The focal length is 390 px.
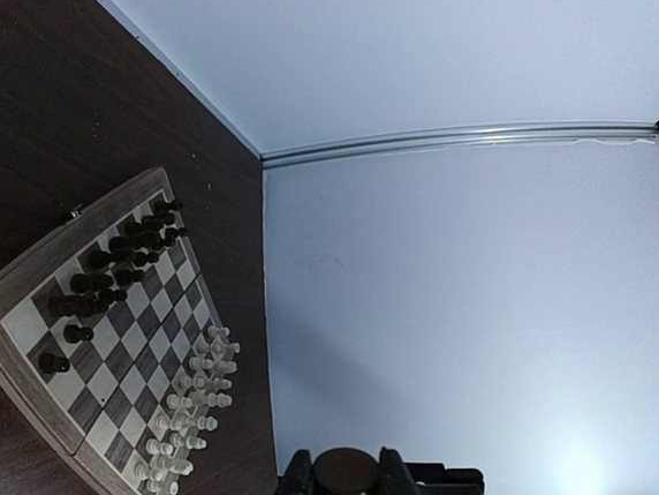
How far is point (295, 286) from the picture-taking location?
32.05 inches

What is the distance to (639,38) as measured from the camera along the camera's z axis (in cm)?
42.6

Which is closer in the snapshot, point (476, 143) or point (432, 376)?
point (432, 376)

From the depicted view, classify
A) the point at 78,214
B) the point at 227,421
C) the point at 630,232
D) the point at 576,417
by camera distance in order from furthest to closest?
the point at 630,232, the point at 576,417, the point at 227,421, the point at 78,214

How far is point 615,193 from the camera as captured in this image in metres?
0.700

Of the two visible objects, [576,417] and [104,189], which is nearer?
[104,189]

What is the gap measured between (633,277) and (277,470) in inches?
33.63

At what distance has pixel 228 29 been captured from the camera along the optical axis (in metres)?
0.461

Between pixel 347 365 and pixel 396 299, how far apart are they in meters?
0.167

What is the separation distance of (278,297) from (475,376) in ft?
1.445

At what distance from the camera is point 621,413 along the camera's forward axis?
1.994ft

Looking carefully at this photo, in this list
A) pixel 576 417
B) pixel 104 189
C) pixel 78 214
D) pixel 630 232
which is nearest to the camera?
pixel 78 214

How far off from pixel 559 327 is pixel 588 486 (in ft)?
1.212

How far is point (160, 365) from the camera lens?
1.237 feet

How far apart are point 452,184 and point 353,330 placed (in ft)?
1.210

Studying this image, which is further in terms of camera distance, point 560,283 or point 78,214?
point 560,283

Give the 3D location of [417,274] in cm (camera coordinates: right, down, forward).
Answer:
(17.7, 5.3, 76.4)

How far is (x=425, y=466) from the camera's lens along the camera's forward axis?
169mm

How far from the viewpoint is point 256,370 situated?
0.671 meters

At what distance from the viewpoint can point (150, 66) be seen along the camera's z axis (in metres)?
0.434

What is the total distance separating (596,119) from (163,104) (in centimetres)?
86.3

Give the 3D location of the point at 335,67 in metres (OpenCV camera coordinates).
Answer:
(0.008, -0.283, 0.568)

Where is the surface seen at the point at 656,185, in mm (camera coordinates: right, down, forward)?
(762, -157, 678)
